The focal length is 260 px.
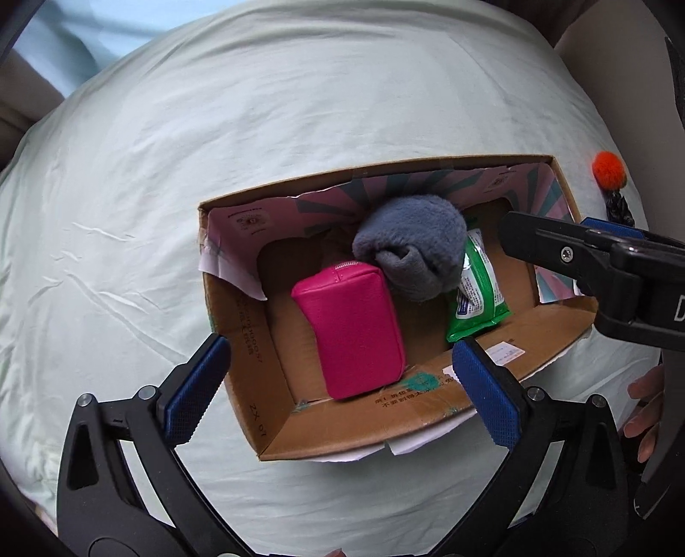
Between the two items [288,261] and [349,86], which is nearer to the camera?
[288,261]

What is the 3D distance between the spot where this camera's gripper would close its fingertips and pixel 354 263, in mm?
72

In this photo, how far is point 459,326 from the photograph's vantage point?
8.50 inches

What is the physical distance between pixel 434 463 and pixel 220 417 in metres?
0.215

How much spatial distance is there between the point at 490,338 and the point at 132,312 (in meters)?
0.363

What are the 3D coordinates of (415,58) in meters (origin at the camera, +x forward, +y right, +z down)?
(0.308, 0.119, -0.336)

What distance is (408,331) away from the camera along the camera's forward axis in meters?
0.225

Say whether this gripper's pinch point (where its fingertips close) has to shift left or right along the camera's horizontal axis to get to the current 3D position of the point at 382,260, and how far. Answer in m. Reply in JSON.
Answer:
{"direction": "right", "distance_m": 0.028}

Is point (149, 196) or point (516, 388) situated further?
point (149, 196)

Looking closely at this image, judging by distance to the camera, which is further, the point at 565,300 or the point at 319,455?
the point at 565,300

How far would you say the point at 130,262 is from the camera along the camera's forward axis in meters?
0.224

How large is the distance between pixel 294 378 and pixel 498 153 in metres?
0.356

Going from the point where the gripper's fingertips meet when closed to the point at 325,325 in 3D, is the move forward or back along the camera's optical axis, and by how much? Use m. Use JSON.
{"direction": "forward", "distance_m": 0.053}

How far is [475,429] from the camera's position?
0.207 m

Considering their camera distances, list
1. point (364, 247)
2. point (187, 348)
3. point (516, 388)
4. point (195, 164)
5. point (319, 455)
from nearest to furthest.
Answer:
1. point (516, 388)
2. point (319, 455)
3. point (364, 247)
4. point (187, 348)
5. point (195, 164)

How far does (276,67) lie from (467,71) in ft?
1.015

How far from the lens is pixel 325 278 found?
18.5 cm

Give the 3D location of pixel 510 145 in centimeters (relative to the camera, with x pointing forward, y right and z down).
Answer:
(28.2, 23.6, -17.3)

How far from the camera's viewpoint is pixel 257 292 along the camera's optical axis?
0.208 meters

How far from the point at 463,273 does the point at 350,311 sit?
104mm

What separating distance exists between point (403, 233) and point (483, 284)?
0.098 metres

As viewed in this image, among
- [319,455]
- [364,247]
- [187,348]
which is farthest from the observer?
[187,348]

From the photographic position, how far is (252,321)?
194 mm

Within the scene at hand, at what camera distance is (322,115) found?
0.271m

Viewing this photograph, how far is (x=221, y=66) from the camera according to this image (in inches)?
11.08

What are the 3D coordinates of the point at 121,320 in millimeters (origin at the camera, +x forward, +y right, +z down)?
(210, -243, 57)

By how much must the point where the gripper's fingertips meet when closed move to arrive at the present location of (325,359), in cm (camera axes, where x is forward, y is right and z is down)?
(5.7, -1.2, 3.2)
